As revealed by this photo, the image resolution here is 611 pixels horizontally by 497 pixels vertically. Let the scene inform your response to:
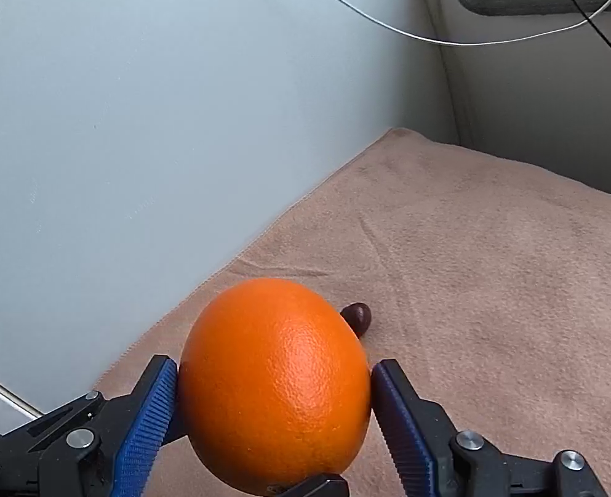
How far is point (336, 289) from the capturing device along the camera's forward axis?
0.928 feet

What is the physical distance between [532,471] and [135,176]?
0.28m

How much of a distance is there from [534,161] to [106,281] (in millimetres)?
500

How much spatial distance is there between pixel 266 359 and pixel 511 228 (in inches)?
9.32

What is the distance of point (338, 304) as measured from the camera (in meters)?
0.27

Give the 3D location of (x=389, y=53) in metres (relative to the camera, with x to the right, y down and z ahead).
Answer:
(0.099, -0.220, 0.382)

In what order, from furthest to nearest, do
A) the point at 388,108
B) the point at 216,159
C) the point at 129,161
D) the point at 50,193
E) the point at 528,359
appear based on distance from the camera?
the point at 388,108, the point at 216,159, the point at 129,161, the point at 50,193, the point at 528,359

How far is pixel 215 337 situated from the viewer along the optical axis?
10.4 cm

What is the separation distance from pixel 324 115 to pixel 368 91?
0.07m

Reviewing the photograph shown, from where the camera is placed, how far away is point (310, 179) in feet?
1.22

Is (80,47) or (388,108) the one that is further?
(388,108)

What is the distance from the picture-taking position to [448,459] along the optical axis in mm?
69

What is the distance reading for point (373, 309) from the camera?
25.7 cm

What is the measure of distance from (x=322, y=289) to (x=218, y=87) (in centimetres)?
17.9

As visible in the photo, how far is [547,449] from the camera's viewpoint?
14.7 centimetres

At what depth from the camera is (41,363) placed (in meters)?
0.25

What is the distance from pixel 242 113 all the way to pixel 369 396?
257mm

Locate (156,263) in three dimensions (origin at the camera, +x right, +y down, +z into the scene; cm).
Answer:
(-12.2, 1.1, 29.4)

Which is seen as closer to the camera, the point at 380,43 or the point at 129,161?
the point at 129,161

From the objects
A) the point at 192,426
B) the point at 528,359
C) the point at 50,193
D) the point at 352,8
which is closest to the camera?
the point at 192,426

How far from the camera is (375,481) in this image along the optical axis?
171mm

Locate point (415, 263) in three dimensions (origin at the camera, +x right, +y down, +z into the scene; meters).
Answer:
(0.082, 0.011, 0.272)

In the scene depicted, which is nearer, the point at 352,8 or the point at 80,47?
the point at 80,47
